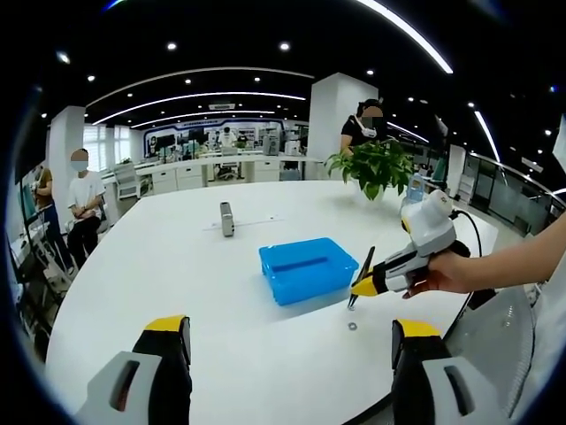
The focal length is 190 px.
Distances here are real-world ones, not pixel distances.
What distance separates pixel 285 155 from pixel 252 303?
335.8 cm

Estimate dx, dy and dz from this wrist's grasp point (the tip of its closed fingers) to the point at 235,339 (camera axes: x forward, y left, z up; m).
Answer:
(0.118, 0.089, -0.106)

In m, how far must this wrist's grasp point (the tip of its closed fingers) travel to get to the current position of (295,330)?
0.175

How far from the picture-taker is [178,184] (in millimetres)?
2117

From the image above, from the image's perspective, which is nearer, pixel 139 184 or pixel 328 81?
pixel 139 184

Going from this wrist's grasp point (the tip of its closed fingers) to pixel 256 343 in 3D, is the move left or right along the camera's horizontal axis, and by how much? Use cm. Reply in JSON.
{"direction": "left", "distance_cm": 5.7}

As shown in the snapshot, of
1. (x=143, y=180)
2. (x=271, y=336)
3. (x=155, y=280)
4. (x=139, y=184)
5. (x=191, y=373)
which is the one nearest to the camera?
(x=191, y=373)

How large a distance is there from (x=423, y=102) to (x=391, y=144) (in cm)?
390.1

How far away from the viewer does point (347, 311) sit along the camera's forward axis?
0.298 m

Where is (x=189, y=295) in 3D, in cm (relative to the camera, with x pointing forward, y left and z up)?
(29.9, 19.6, -12.6)

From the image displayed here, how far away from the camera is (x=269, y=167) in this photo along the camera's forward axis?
8.734ft

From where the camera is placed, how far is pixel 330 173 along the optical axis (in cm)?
79.7

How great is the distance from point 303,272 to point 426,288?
246 mm

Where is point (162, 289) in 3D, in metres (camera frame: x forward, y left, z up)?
(0.295, 0.264, -0.123)

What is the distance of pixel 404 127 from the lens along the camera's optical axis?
12.793ft

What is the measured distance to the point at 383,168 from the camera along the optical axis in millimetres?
659

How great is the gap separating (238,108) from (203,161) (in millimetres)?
3331

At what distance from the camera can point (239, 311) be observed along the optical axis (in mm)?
285

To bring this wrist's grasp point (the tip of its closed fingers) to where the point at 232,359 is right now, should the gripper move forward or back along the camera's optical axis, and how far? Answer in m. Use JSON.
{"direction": "forward", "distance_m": 0.088}

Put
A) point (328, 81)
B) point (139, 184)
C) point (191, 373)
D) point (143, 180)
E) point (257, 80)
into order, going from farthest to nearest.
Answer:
point (257, 80) > point (328, 81) > point (143, 180) > point (139, 184) > point (191, 373)

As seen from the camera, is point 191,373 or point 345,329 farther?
point 345,329

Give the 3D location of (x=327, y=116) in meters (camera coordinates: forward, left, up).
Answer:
(2.817, -0.607, 1.977)

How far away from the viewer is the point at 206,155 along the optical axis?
3912mm

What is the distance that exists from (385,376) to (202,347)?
267 millimetres

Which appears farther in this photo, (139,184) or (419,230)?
(139,184)

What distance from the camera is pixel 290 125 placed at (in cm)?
509.8

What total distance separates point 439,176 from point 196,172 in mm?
2930
